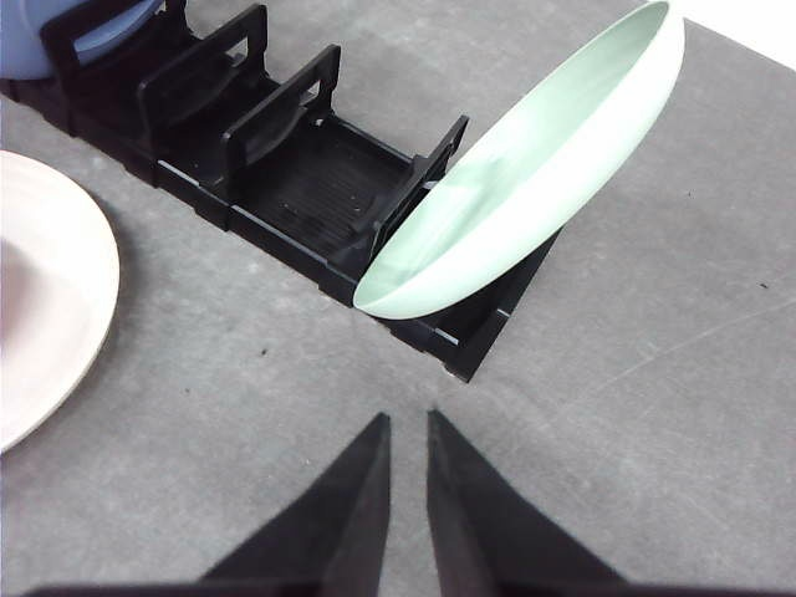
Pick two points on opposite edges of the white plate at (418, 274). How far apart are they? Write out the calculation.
Actual size ≈ 16.3 cm
Edge pixels: (381, 316), (683, 26)
Apparent size = √((683 - 381)² + (316 - 26)²) = 419 px
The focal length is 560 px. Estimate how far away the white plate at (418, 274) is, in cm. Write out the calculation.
Distance = focal length · actual size / apparent size = 560 · 16.3 / 419 = 21.8 cm
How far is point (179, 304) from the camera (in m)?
0.32
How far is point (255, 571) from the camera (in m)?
0.07
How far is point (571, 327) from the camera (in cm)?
35.8
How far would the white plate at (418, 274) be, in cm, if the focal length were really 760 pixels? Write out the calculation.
Distance = focal length · actual size / apparent size = 760 · 16.3 / 419 = 29.6 cm
